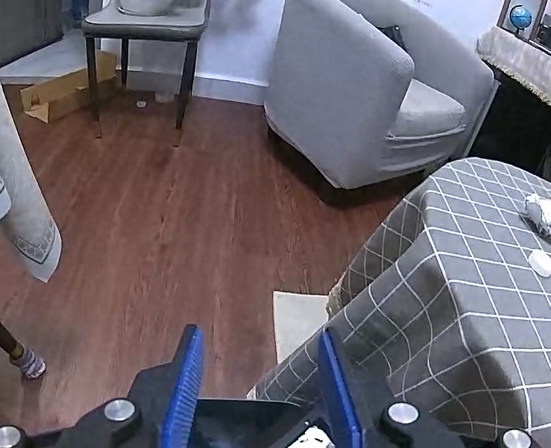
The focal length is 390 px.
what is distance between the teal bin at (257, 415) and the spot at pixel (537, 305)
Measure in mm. The segment joining the teal bin at (257, 415) and the spot at pixel (537, 305) has a length of 346 mm.
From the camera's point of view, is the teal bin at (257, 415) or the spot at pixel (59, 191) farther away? Of the spot at pixel (59, 191) and the teal bin at (257, 415), the one sitting further away is the spot at pixel (59, 191).
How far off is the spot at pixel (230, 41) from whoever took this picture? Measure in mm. The spot at pixel (230, 41) has a depth from the camera of 1581 mm.
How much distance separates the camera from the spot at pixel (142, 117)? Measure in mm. From where the picture was taken, the spot at pixel (142, 117) is about 1481 mm away.
